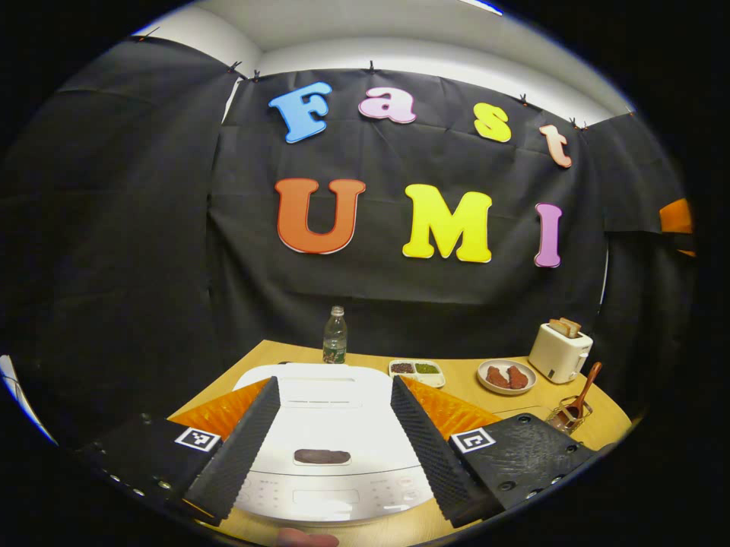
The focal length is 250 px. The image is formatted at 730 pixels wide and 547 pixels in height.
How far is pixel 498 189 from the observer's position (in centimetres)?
77.2

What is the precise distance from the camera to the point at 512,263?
0.79 meters

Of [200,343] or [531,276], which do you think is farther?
[531,276]

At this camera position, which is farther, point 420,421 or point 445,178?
point 445,178

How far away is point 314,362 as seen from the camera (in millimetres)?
622

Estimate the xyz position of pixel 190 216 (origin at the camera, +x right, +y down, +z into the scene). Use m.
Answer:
(-0.586, -0.224, 0.648)

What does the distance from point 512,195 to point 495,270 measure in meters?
0.34

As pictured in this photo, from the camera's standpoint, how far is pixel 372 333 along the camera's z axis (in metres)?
0.81

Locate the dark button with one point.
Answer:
(321, 456)

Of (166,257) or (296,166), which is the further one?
(296,166)

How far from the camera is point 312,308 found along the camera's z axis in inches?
31.61

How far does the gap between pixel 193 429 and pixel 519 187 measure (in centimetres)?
108.6

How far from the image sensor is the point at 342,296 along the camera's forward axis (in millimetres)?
799

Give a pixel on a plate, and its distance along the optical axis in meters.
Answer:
(506, 377), 0.540 meters

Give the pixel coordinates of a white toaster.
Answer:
(560, 351)

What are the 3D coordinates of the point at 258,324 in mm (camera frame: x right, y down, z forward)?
(-389, 216, 816)

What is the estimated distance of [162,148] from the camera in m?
0.46

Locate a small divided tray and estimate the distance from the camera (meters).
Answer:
[416,370], 0.607 meters

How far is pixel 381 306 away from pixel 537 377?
591 mm

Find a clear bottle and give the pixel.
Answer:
(334, 336)

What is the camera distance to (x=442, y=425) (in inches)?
3.29

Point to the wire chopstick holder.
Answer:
(567, 415)

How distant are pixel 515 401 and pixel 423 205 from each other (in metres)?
0.73
